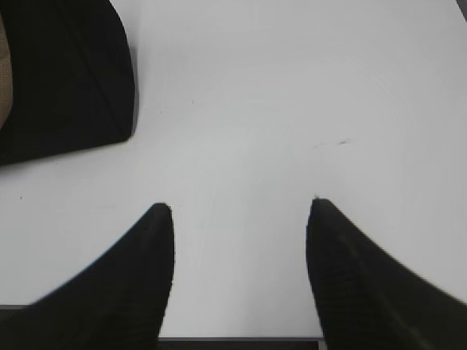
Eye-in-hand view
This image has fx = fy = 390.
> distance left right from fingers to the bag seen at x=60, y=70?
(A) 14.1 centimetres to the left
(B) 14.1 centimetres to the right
A
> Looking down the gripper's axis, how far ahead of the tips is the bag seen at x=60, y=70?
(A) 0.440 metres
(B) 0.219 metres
B
